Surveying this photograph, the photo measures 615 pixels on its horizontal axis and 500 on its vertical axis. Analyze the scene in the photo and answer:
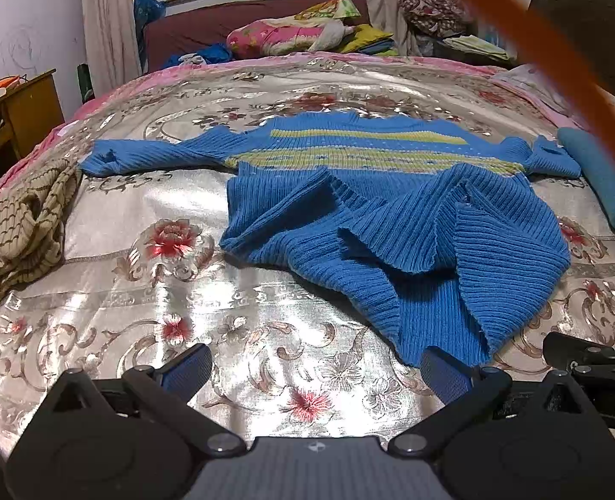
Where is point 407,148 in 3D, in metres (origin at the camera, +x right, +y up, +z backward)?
(0.125, 0.129, -0.376)

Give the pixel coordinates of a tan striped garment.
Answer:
(19,229)

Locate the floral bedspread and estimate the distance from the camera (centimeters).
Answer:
(143, 216), 28.6 centimeters

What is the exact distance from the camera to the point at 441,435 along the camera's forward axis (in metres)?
0.058

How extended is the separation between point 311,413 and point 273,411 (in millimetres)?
21

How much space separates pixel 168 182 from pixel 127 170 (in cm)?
8.6

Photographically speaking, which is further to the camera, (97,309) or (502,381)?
(97,309)

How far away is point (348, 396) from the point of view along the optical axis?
0.165 metres

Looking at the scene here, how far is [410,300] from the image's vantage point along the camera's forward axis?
0.676 feet

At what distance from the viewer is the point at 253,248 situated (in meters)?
0.241

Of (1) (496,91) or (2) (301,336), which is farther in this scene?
(1) (496,91)

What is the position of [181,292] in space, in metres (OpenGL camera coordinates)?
(-0.094, -0.030, -0.225)

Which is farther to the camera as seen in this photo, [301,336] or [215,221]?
[215,221]

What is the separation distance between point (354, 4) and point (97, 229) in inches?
85.28

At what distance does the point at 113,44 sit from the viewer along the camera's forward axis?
1574mm

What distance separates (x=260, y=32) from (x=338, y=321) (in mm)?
1873

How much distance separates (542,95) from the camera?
68.0cm

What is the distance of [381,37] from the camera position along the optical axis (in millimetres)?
1546

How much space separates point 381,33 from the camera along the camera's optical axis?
1574 mm
